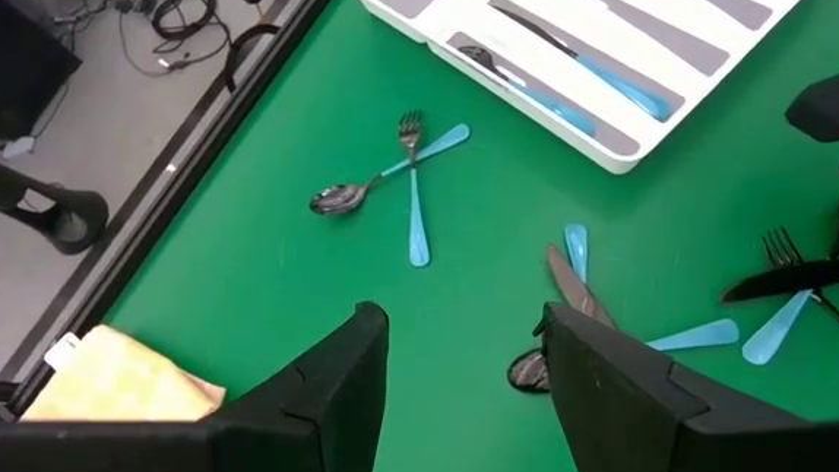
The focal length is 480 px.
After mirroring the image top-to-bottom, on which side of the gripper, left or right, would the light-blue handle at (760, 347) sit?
Right.
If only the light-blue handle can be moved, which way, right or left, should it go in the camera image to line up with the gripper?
Left.
